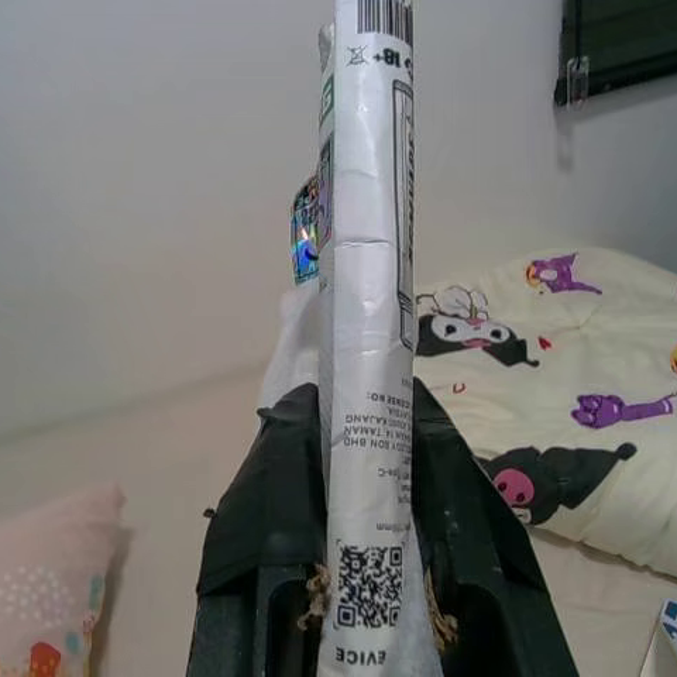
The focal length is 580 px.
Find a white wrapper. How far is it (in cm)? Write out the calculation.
Position in the image: (366, 99)
Endpoints: (322, 338), (413, 338)
Span in the image = 413 − 322 = 91 px
Real span ≈ 1.3 cm
Depth = focal length × real span ÷ span in the image = 580 × 1.3 ÷ 91 = 8.3 cm
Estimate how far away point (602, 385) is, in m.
0.743
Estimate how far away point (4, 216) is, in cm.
83.0
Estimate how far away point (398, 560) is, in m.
0.069
